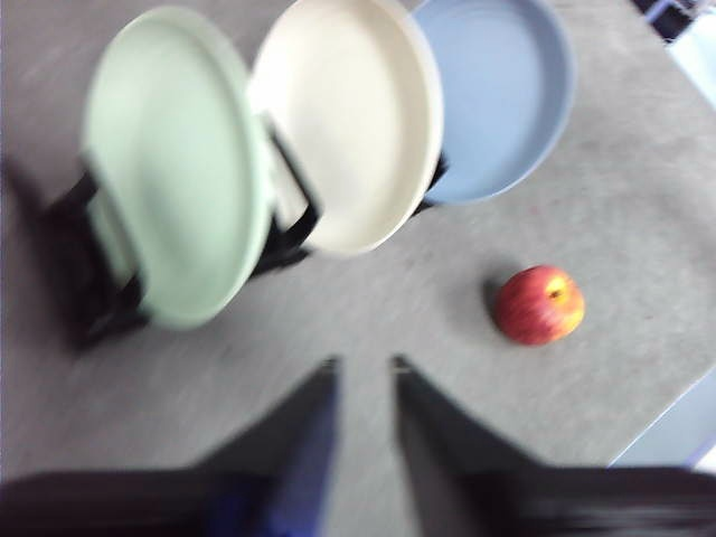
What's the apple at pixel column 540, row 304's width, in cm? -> about 8.5 cm
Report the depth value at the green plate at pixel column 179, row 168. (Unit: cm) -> about 34.8 cm
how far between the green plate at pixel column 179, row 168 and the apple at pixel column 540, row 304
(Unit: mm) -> about 321 mm
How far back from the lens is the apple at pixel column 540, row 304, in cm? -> about 45.8 cm
